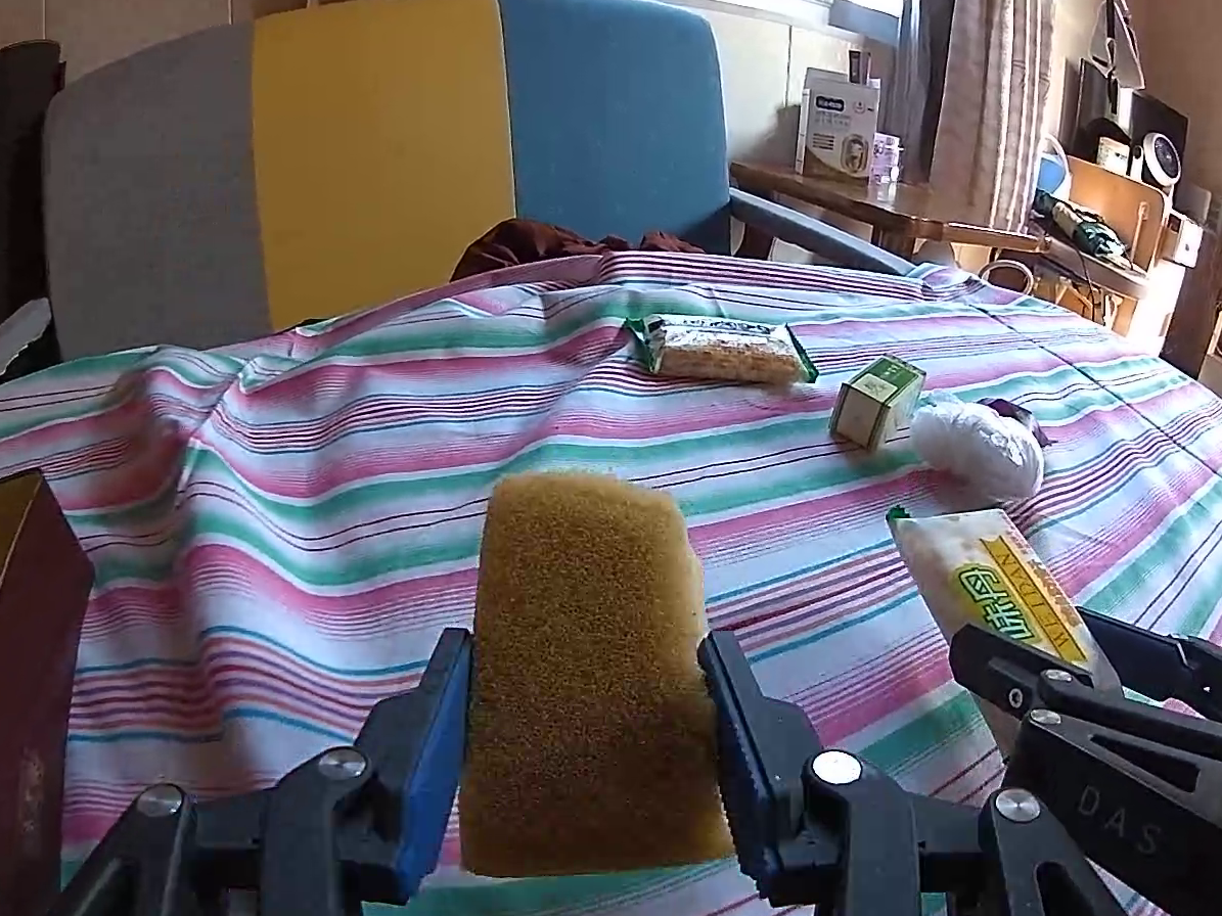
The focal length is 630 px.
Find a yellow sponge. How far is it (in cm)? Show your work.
Position in the image: (592, 712)
Edges: (473, 679), (697, 663)
Size in the image = √((697 − 473)² + (679 − 663)²) = 225 px
Physical size ≈ 4.0 cm
Depth = focal length × physical size ÷ size in the image = 630 × 4.0 ÷ 225 = 11.2 cm
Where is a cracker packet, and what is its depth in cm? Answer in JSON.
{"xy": [678, 348], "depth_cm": 35.8}
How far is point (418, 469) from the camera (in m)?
0.279
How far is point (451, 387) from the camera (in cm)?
34.3
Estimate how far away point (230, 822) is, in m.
0.067
